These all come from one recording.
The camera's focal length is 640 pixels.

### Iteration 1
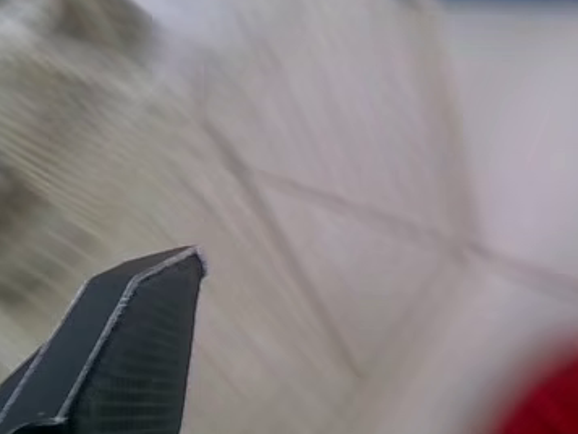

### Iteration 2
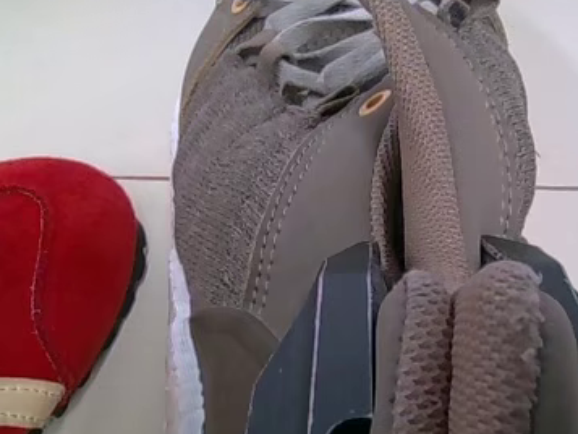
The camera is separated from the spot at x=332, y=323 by 0.07m.
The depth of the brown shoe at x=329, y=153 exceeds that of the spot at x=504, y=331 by 0.06m.
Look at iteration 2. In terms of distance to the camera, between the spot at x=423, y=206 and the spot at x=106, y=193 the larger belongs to the spot at x=106, y=193.
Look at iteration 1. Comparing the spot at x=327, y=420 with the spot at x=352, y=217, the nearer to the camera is the spot at x=327, y=420.
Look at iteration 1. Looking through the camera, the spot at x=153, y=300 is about 0.08m away.
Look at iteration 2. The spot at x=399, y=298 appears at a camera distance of 0.07m.
